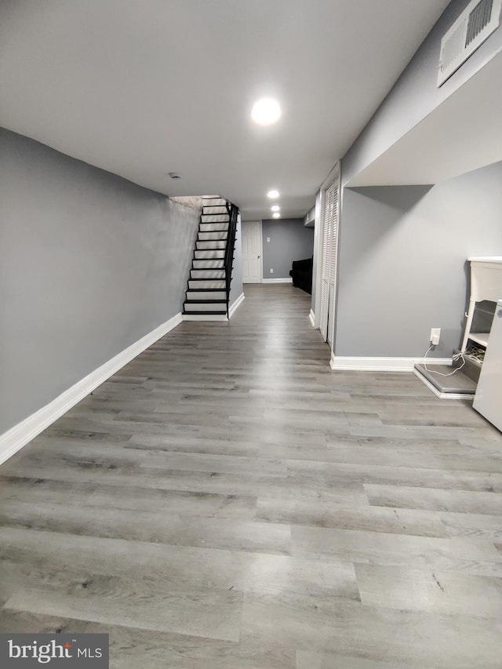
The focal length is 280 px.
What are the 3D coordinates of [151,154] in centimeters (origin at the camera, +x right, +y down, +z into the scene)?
(-86, -156, 241)

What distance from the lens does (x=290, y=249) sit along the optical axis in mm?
9656

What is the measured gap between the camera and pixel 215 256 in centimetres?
578

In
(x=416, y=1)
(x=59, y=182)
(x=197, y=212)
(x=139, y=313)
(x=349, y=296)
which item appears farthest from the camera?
(x=197, y=212)

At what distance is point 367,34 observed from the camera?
3.58 feet

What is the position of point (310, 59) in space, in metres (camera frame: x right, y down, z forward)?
(0.26, -1.22, 1.24)

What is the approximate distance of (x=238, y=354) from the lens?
12.0 ft

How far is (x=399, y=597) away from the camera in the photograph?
1.10 m

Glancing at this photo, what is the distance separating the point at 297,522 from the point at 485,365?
1.92m

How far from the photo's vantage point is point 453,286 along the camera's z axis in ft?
9.29

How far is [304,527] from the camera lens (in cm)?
139

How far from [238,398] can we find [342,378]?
1136mm

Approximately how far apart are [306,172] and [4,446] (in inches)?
145

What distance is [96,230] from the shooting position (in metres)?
2.79

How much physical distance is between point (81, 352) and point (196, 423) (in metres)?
1.35

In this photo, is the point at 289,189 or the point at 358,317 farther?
the point at 289,189

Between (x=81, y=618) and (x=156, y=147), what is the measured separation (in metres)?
2.84

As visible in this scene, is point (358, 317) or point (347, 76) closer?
point (347, 76)

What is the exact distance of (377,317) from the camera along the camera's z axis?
299cm

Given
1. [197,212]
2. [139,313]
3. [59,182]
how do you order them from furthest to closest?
[197,212] → [139,313] → [59,182]

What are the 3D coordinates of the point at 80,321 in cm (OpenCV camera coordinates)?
(-160, -12, 261)

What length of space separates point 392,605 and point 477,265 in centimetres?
283

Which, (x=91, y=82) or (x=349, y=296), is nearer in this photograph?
(x=91, y=82)
